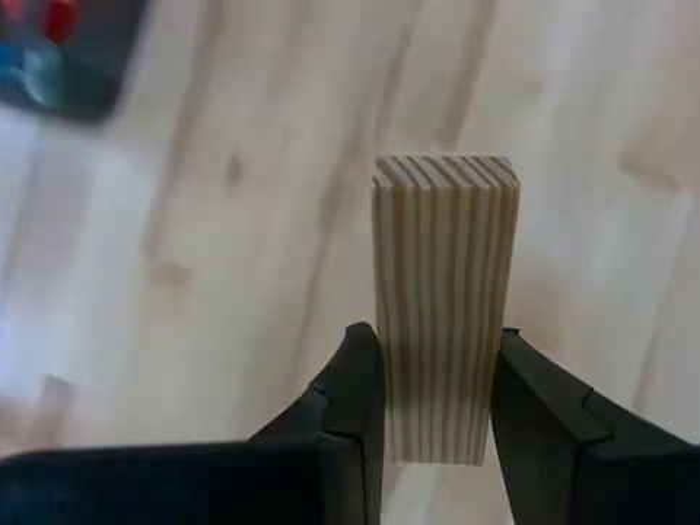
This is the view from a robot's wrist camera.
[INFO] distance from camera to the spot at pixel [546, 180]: 25.2 centimetres
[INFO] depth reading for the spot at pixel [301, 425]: 6.4 centimetres
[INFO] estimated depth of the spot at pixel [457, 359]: 9.0 centimetres
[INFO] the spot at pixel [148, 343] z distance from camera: 31.5 centimetres
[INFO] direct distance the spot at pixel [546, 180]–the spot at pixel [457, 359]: 19.5 centimetres
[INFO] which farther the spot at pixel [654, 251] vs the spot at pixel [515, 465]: the spot at pixel [654, 251]
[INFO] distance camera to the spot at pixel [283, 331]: 29.1 centimetres
